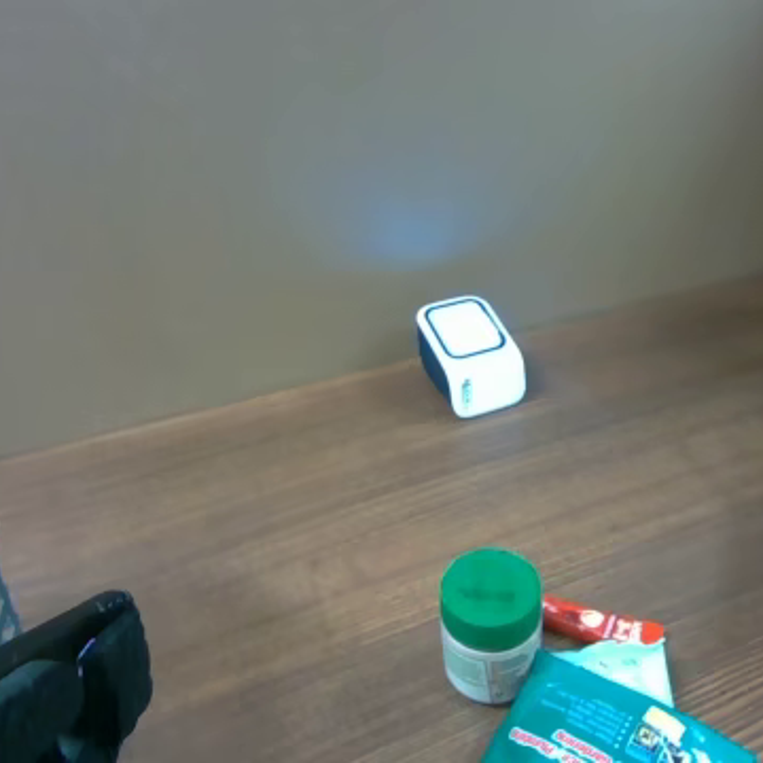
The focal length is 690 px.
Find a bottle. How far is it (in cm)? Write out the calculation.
Pixel: (488, 586)
Opposite edges: (491, 549), (491, 702)
Size in the image = 702 - 549 = 153 px
True size ≈ 9.7 cm
Depth = focal length × true size / size in the image = 690 × 9.7 / 153 = 43.7 cm
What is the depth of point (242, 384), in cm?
77.7
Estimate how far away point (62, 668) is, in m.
0.08
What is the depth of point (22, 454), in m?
0.70
